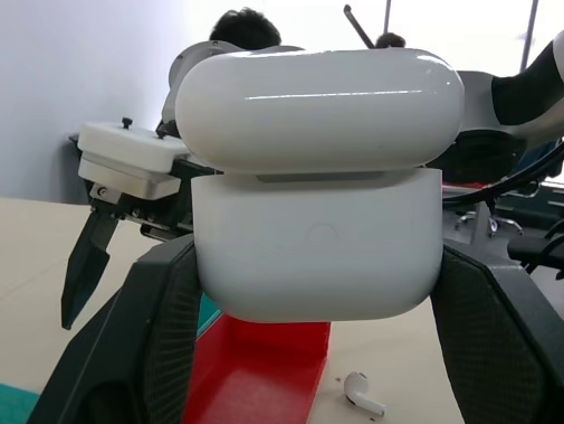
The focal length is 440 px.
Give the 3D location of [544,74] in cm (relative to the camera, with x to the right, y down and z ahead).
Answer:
(17.5, -9.2, 28.9)

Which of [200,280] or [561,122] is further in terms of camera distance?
[561,122]

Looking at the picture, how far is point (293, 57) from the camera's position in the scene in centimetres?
7.9

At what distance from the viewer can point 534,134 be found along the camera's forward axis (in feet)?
0.99

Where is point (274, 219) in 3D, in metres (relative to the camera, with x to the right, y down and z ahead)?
(-0.002, 0.002, 0.085)

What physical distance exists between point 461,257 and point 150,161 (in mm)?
148

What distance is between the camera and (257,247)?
85mm

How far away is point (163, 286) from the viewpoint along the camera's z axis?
0.237 ft

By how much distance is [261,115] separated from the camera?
0.247ft

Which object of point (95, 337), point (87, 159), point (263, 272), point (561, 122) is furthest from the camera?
point (561, 122)

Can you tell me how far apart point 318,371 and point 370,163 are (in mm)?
254

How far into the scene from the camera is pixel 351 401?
0.903 feet

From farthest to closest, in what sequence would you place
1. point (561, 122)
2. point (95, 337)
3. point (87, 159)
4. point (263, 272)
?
point (561, 122) > point (87, 159) > point (263, 272) > point (95, 337)

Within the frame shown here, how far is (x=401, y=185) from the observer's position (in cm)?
8.5

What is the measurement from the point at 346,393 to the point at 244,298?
0.22m

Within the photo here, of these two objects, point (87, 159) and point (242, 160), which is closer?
point (242, 160)

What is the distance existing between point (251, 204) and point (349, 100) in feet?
0.09

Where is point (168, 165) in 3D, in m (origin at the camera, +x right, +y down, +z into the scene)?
(-0.051, -0.021, 0.197)

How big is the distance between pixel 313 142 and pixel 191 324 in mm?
42

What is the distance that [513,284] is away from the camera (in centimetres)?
7.0

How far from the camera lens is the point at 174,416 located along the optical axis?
0.07 meters

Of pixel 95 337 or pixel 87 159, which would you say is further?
pixel 87 159

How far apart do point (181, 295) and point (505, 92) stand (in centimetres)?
30.1
